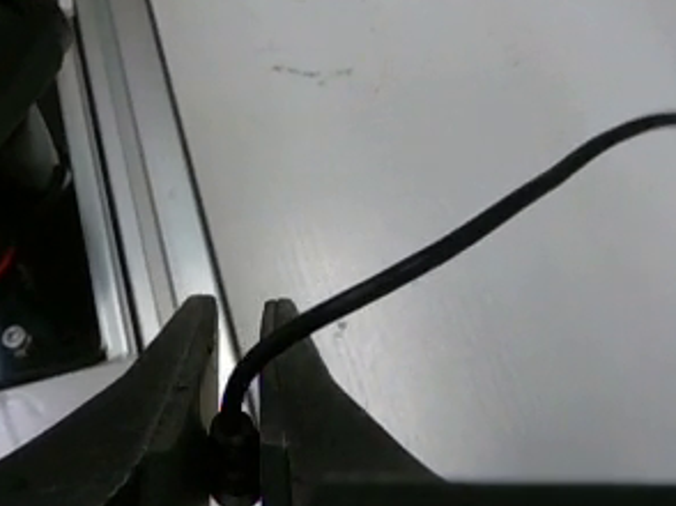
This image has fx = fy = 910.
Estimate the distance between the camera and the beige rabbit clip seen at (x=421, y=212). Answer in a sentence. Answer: I can't answer that: there isn't a beige rabbit clip in the photo.
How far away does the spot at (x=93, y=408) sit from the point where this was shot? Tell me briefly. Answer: 3.8 inches.
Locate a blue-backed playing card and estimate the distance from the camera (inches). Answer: I can't find the blue-backed playing card in this picture.
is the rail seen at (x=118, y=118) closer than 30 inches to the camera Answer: Yes
